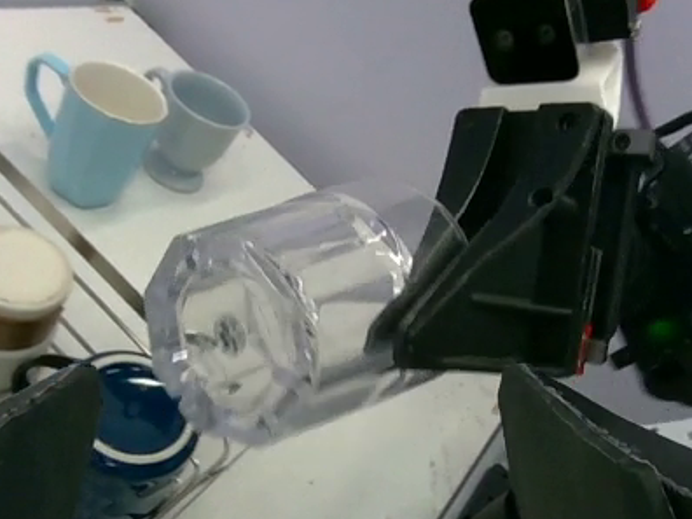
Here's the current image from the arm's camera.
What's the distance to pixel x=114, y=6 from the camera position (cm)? 89.5 centimetres
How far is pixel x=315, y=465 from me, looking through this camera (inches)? 21.8 inches
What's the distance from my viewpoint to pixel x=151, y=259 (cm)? 61.4 centimetres
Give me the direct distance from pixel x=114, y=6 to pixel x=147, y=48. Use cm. 8.3 centimetres
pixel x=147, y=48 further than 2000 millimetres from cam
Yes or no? no
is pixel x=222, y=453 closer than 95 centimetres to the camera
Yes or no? yes
